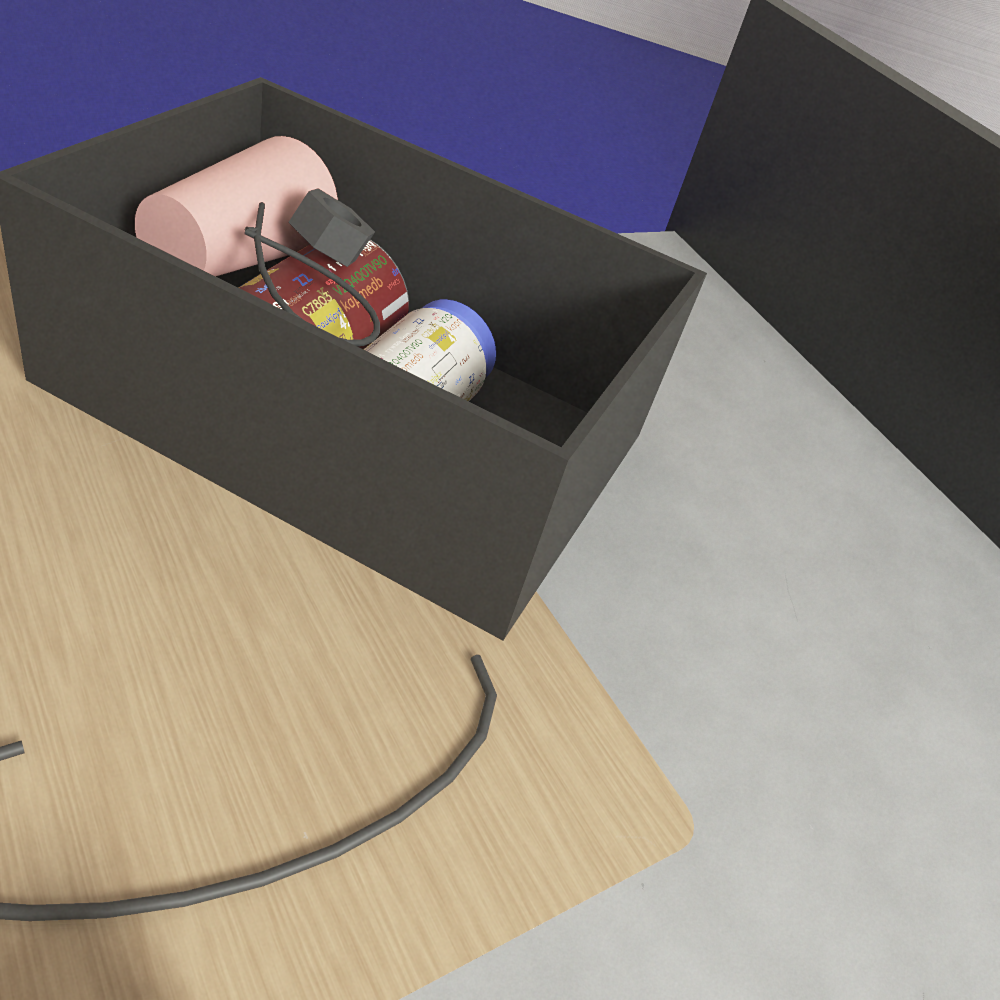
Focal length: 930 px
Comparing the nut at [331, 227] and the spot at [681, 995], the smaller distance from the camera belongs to the spot at [681, 995].
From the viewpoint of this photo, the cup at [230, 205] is 19.3 inches away.
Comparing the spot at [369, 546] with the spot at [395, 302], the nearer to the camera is the spot at [369, 546].
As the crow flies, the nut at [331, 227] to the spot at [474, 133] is 87.9 inches.
